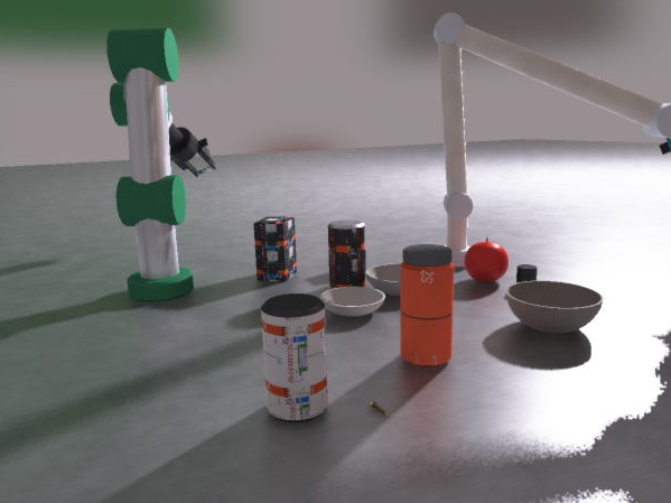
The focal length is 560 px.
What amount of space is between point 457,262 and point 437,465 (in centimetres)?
67.8

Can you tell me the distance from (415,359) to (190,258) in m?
0.744

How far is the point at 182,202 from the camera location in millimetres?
1009

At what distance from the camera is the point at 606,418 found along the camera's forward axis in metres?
0.571

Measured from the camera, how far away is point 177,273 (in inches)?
40.09

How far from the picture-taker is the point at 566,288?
856mm

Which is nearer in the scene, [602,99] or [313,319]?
[313,319]

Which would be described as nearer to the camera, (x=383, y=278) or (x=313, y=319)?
(x=313, y=319)

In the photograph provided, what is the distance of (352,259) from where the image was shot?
987 mm

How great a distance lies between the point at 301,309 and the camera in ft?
1.809

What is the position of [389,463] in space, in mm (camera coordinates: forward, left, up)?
(505, -49, -192)

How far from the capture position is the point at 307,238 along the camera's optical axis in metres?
1.469

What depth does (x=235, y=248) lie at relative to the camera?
4.509 ft

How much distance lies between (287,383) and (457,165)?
689 mm

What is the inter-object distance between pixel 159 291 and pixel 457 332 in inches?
20.28

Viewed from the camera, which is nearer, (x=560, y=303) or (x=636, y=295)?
(x=560, y=303)

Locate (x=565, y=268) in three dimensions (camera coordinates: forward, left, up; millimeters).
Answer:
(1123, -461, -34)

